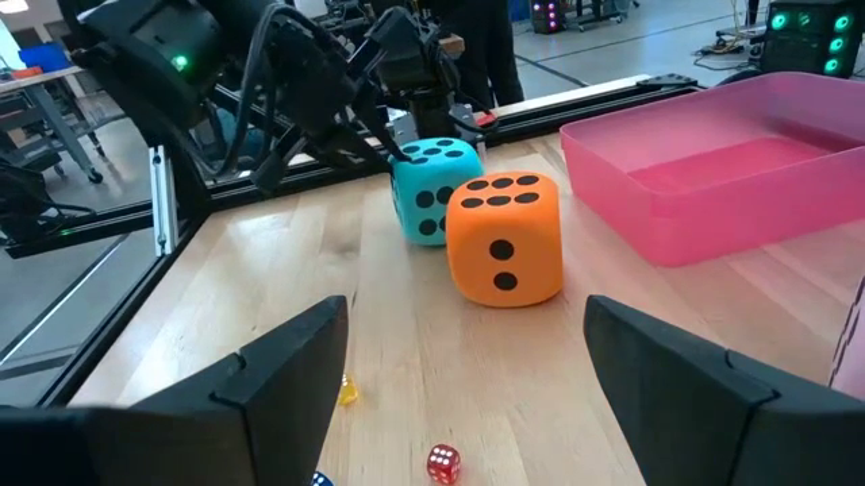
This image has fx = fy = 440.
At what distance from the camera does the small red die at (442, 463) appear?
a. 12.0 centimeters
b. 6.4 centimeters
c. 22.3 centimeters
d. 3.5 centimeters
c. 22.3 centimeters
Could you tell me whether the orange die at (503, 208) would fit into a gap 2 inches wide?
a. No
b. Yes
a. No
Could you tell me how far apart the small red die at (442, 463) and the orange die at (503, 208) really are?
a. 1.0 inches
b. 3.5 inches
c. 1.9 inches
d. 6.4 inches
d. 6.4 inches
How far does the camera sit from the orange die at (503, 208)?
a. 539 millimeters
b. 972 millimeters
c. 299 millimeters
c. 299 millimeters
